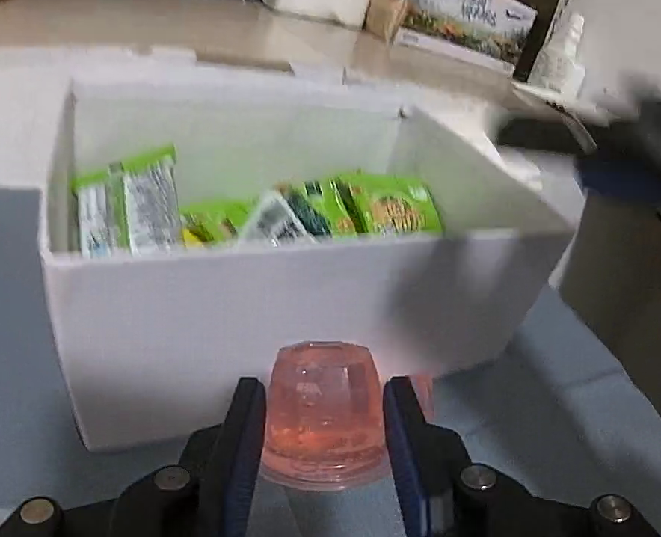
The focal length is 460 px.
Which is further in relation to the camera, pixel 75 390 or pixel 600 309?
pixel 600 309

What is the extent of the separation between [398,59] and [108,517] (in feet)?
1.963

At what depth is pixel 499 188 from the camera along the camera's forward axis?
31.3 cm

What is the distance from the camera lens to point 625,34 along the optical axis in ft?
1.983

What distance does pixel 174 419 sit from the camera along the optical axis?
20.1 centimetres

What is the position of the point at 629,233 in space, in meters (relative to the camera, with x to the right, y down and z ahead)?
(0.554, -0.065, 0.721)

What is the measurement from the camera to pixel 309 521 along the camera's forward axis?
0.647 feet

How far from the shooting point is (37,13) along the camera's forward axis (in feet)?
1.357

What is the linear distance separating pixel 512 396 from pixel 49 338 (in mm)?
308

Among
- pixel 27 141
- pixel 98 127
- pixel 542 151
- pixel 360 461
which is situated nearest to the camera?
pixel 360 461

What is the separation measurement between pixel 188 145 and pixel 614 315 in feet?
2.895

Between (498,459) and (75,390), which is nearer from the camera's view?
(75,390)

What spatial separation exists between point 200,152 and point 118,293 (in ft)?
0.714

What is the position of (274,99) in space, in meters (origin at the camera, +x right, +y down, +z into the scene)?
(-0.043, -0.130, 0.335)

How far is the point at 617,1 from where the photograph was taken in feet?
1.971

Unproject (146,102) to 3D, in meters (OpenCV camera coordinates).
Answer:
(-0.129, -0.117, 0.291)

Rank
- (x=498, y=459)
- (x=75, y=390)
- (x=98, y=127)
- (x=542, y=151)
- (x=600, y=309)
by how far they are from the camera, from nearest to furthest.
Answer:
(x=542, y=151), (x=75, y=390), (x=498, y=459), (x=98, y=127), (x=600, y=309)

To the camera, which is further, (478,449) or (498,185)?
(498,185)

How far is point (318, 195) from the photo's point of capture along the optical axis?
348mm

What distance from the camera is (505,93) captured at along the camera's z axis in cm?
60.8

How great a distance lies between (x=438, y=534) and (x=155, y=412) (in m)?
0.157

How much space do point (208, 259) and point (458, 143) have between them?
0.261m

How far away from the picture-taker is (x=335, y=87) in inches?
16.11
